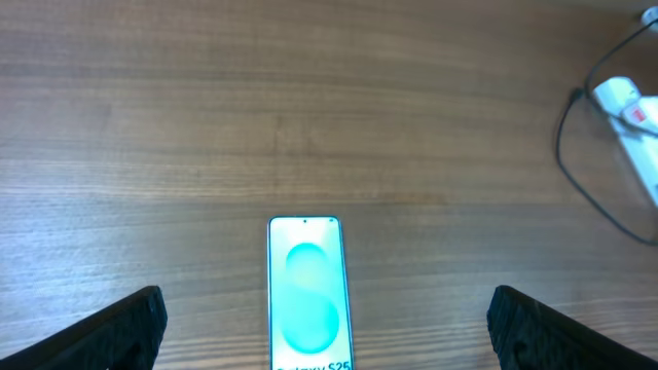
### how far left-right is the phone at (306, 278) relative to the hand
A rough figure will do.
left by 2 centimetres

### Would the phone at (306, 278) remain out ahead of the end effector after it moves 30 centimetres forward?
no

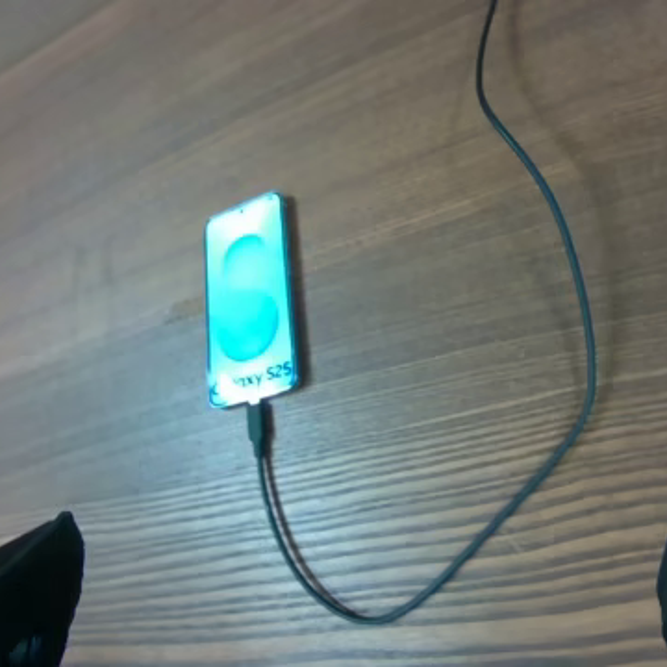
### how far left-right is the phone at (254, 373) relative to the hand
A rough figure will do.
left by 8 centimetres

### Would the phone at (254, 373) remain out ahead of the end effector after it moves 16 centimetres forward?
yes

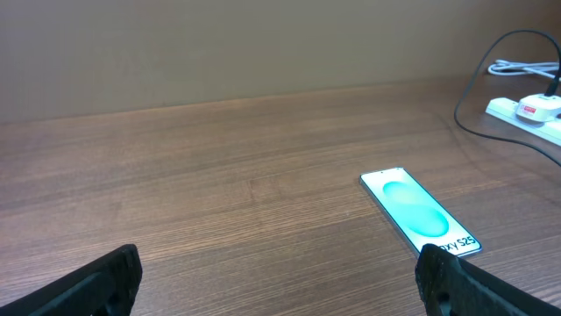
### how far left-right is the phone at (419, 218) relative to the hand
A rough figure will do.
right by 16 centimetres

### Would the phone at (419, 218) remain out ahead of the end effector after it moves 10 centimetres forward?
yes

